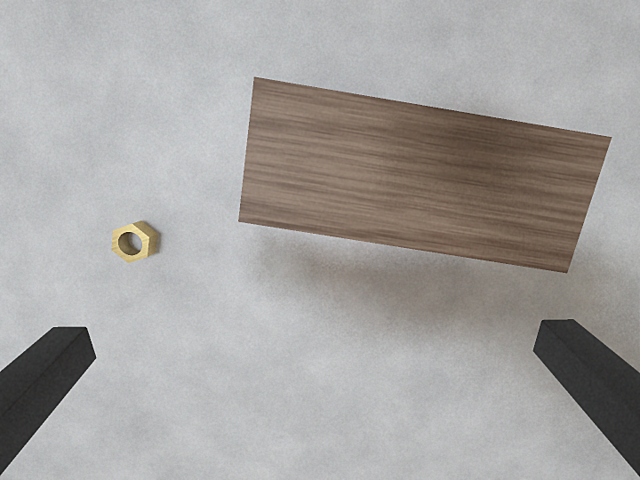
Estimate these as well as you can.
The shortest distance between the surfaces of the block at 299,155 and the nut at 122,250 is 7 cm.
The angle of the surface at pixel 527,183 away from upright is 90°.
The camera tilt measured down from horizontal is 77°.
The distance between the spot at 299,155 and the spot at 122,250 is 13 cm.
